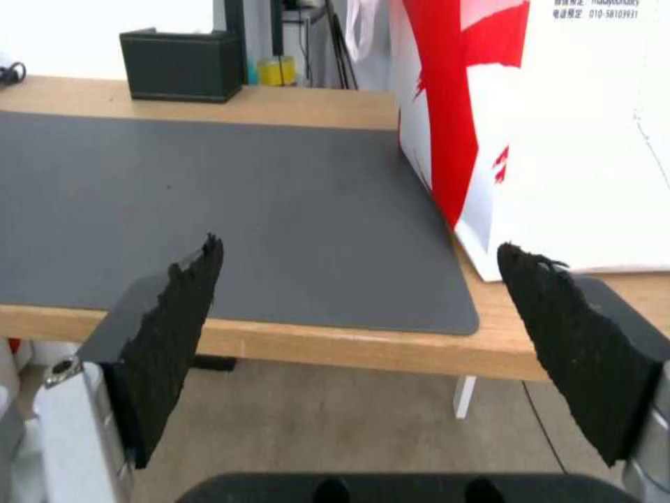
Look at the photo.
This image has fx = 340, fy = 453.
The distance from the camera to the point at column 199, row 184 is 17.3 in.
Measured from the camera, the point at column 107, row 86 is 30.6 in away.
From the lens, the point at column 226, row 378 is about 49.1 in away.
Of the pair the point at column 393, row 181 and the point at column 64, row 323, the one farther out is the point at column 393, row 181.
